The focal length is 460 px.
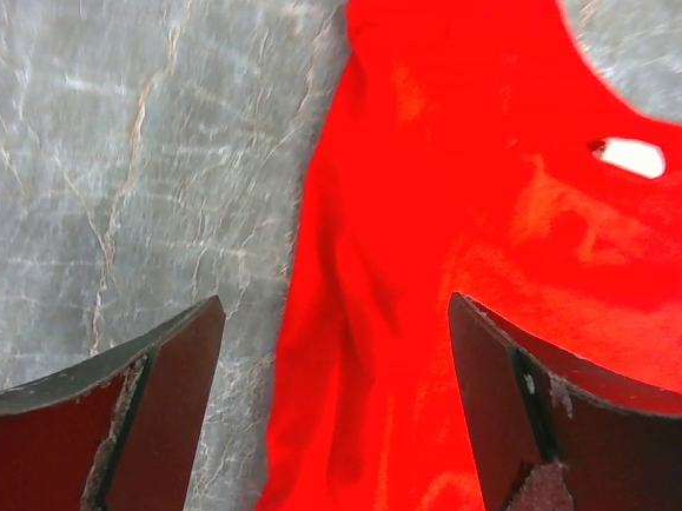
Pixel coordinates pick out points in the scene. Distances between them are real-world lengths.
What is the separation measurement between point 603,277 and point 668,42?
0.123 meters

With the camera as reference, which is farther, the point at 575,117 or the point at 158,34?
the point at 575,117

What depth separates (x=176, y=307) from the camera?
0.559 ft

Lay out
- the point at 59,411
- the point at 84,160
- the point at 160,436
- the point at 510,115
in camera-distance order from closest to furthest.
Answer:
the point at 59,411, the point at 160,436, the point at 84,160, the point at 510,115

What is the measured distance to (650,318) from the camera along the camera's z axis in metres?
0.209

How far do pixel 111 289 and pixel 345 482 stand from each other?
113 mm

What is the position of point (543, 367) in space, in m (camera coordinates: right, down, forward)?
(0.037, 0.020, 0.084)

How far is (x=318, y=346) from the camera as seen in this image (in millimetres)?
174

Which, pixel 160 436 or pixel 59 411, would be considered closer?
pixel 59 411

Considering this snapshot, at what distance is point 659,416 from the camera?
5.0 centimetres

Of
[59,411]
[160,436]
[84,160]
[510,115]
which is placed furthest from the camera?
[510,115]

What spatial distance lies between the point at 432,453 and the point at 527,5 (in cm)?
18.8

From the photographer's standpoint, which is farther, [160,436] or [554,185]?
[554,185]

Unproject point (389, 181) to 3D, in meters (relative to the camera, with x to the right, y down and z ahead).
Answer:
(0.018, -0.028, 0.174)

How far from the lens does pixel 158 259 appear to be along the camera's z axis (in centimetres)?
16.8

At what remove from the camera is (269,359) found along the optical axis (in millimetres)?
180

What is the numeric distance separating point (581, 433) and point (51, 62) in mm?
187

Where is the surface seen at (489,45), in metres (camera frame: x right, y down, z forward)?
(0.059, -0.084, 0.183)

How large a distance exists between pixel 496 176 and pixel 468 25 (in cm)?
6.0

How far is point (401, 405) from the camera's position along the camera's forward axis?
0.182 m

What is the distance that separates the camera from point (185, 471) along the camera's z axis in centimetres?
11.1

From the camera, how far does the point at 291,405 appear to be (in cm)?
17.3

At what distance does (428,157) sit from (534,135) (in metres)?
0.054
